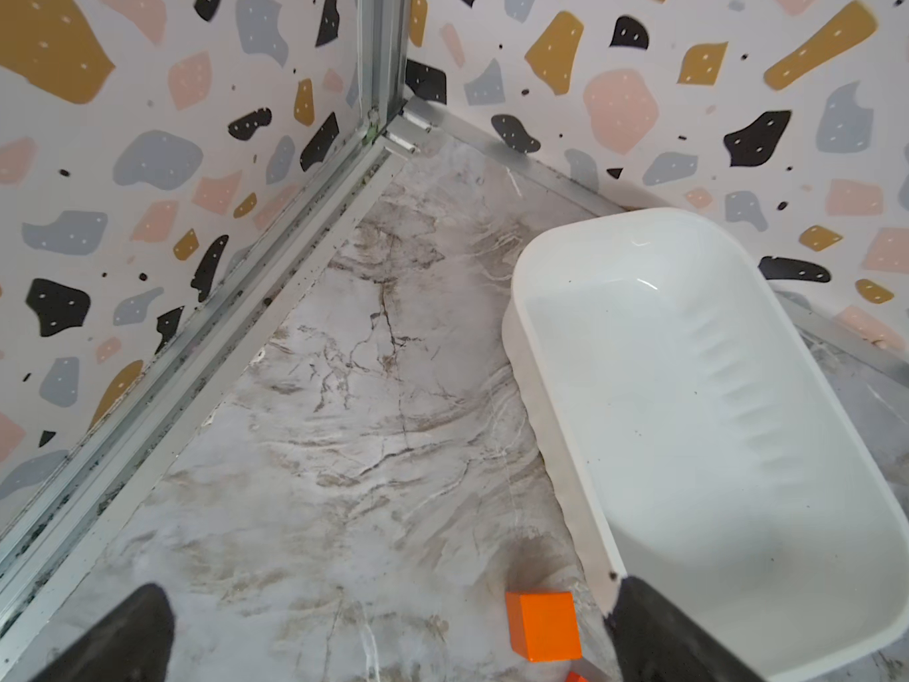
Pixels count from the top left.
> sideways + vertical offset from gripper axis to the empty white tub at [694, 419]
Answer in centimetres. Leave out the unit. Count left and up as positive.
(-21.0, -9.3)
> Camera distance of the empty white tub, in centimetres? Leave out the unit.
31.0
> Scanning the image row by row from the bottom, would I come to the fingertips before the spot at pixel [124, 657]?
no
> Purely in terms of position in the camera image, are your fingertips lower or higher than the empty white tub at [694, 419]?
lower
